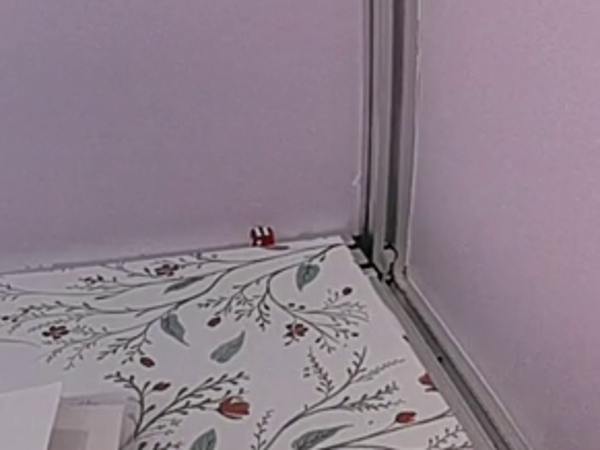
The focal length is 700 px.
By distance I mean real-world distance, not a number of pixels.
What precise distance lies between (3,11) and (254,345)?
0.264 m

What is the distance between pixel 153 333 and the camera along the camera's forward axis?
0.401 meters

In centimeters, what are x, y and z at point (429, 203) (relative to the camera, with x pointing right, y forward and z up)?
(9.1, 48.9, 1.5)

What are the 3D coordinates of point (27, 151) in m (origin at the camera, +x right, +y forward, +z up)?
(-0.185, 0.452, 0.050)

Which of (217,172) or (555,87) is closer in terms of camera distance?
(555,87)

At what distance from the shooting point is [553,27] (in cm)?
31.4

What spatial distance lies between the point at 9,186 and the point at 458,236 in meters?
0.307

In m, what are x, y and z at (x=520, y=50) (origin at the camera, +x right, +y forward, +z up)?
(0.116, 0.347, 0.089)

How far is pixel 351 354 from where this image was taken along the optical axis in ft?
1.264

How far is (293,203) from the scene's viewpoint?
52.5 centimetres

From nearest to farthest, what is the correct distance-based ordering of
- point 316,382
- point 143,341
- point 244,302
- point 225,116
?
point 316,382
point 143,341
point 244,302
point 225,116

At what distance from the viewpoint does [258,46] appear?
0.468 m

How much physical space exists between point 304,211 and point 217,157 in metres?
0.081

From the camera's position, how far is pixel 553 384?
350 mm

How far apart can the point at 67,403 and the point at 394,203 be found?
287 mm

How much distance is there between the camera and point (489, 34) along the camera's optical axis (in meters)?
0.376

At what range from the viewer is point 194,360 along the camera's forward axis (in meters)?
0.380

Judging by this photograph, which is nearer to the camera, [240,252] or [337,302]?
[337,302]

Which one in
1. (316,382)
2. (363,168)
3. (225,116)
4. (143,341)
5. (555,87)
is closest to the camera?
(555,87)

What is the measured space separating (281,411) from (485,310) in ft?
0.496

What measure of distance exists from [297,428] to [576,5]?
237mm

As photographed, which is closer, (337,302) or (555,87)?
(555,87)

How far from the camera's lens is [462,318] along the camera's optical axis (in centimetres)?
45.5
